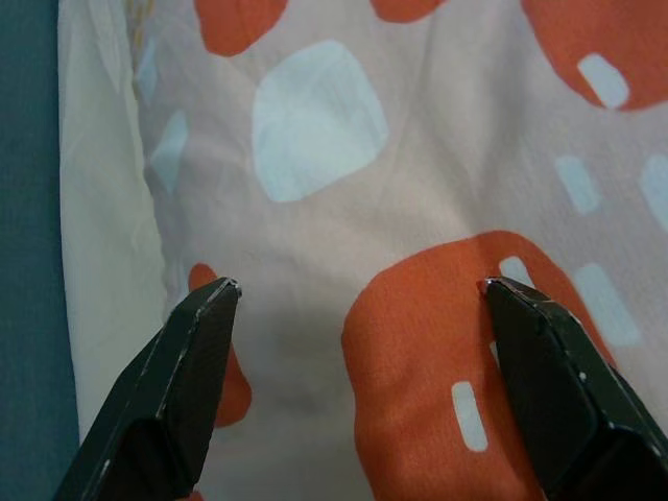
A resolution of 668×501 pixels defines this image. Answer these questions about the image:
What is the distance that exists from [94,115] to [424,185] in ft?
1.52

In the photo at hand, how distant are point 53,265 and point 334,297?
36.5cm

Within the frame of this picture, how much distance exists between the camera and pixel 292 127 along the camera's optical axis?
13.9cm

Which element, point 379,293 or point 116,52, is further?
point 116,52

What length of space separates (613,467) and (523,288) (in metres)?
0.04

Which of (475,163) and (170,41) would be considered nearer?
(475,163)

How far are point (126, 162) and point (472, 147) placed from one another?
38.6 centimetres

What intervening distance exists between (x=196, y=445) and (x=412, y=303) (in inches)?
2.41

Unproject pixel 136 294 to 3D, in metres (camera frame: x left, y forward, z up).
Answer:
(0.165, 0.342, -0.035)

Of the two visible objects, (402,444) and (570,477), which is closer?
(570,477)

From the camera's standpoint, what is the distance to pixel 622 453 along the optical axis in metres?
0.07

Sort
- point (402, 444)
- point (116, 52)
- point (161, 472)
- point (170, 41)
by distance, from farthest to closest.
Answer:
point (116, 52) > point (170, 41) > point (402, 444) > point (161, 472)

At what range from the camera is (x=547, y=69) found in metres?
0.10

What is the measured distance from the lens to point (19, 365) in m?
0.31

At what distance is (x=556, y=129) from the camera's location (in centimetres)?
10.2

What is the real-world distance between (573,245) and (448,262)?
0.03 m

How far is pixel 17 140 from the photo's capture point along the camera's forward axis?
40.0cm

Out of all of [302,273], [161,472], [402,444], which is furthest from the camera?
[302,273]

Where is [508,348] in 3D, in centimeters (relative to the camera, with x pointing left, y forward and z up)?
(-3.8, 9.3, -2.1)

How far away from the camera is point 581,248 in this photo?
99 mm

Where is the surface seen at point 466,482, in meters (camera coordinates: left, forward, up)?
(-0.028, 0.093, -0.051)

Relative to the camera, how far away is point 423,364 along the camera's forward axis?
10.6 centimetres

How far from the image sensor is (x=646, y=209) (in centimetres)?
9.3
